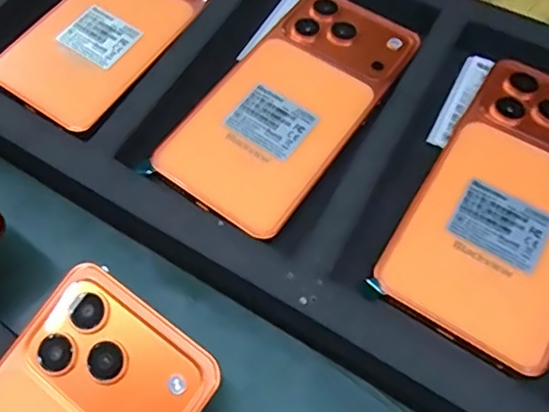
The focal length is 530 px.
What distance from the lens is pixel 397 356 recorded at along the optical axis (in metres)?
0.228

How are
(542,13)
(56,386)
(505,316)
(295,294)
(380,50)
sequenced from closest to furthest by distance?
(56,386), (295,294), (505,316), (380,50), (542,13)

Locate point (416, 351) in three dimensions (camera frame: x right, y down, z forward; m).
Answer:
(0.055, 0.059, 0.231)

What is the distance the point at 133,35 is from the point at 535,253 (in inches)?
9.28

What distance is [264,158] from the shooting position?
0.895ft

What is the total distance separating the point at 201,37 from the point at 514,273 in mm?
192

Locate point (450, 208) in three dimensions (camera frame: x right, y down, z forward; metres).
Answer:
(0.080, 0.001, 0.272)

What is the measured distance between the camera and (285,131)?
0.283m

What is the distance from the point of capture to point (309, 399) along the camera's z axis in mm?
253

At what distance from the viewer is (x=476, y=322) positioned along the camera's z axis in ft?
0.818

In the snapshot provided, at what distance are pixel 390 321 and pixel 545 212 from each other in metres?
0.100

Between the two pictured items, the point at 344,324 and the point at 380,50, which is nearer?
the point at 344,324

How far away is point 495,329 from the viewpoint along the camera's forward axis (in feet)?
0.816

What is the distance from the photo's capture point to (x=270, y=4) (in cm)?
33.0

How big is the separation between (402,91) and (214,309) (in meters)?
0.148

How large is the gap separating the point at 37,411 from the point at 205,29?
211 mm

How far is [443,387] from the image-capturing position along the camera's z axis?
8.84 inches

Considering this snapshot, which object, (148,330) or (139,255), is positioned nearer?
(148,330)

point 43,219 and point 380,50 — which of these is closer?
point 43,219

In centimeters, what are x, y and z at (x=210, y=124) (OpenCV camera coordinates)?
(-3.5, -4.3, 28.0)

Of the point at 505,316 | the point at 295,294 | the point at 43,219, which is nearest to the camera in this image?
the point at 295,294

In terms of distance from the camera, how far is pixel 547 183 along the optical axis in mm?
287

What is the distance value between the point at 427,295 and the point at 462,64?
15.0 cm
